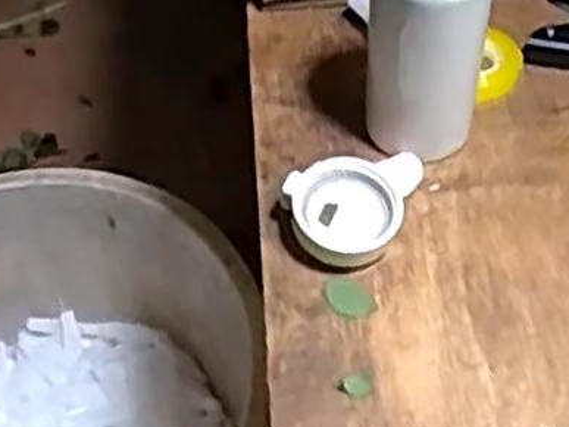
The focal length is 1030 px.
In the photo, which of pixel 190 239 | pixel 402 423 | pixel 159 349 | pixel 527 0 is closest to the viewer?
pixel 402 423

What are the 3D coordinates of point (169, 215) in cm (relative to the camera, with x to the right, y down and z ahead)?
(-13.1, 0.2, 119.8)

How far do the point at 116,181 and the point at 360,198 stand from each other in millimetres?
602

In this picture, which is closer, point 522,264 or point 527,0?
point 522,264

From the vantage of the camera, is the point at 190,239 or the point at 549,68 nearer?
the point at 549,68

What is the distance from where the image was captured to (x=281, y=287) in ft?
2.068

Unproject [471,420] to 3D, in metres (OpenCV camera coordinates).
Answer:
(0.105, 0.116, 0.576)

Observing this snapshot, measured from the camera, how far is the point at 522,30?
0.740m

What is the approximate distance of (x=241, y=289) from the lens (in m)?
1.265

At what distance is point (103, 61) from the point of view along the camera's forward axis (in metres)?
1.921

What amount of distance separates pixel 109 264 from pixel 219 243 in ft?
0.497

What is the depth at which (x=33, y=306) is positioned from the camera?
4.441 ft

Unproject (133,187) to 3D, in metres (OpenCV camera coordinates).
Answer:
(-0.173, -0.030, 1.198)

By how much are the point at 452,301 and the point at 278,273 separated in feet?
0.353

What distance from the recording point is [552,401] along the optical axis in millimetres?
583

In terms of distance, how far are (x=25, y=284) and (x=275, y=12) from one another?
69.1 cm

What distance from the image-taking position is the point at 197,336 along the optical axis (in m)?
1.340

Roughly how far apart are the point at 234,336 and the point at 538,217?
0.715 m

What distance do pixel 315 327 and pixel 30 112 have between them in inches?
55.28

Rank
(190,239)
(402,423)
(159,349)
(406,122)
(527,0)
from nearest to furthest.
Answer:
1. (402,423)
2. (406,122)
3. (527,0)
4. (190,239)
5. (159,349)

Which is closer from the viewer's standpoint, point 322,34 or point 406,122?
point 406,122

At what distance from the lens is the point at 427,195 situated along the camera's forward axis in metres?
0.659

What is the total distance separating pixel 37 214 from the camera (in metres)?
1.197
